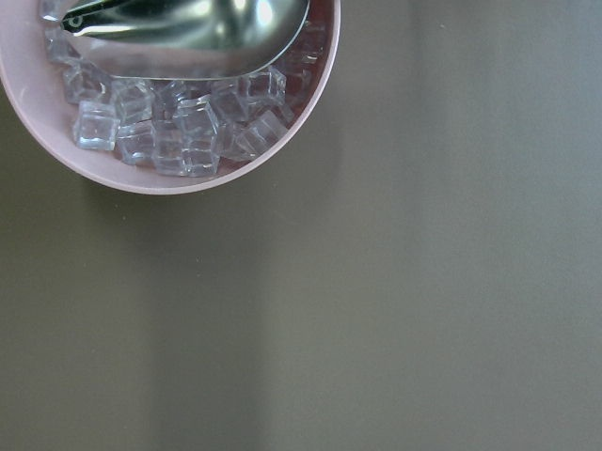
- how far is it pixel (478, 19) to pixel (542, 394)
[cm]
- 29.2 cm
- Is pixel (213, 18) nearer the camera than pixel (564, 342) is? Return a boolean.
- True
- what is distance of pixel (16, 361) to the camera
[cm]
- 34.9 cm
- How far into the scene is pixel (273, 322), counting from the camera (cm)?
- 34.0 cm
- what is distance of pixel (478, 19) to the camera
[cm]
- 33.4 cm
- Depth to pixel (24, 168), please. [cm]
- 34.9 cm
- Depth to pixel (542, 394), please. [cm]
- 33.0 cm
